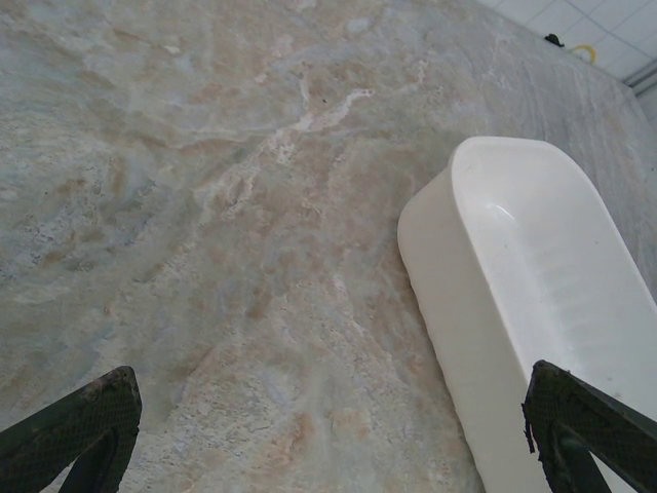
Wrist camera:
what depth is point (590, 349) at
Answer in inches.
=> 11.7 in
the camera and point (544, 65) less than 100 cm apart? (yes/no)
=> Yes
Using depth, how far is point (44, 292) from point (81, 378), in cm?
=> 3.7 cm
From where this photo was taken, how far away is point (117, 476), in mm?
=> 85 mm
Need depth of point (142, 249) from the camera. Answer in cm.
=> 18.2 cm
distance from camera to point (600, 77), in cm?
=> 61.5 cm
